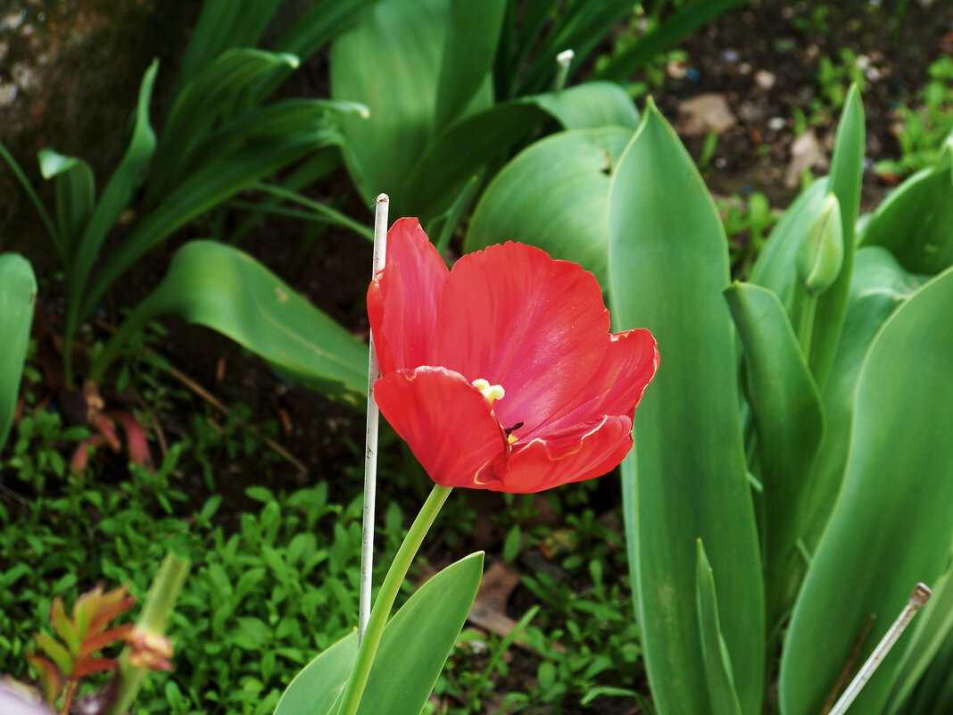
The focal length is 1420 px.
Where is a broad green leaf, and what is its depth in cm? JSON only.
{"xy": [780, 432], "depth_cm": 63.7}
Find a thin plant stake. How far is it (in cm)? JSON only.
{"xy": [373, 445], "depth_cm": 41.9}
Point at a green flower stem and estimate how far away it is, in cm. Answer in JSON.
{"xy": [807, 322], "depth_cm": 64.6}
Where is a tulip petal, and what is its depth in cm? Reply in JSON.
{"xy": [523, 328], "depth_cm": 41.5}
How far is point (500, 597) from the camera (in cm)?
84.9
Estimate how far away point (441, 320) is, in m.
0.404
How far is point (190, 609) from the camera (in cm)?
75.4
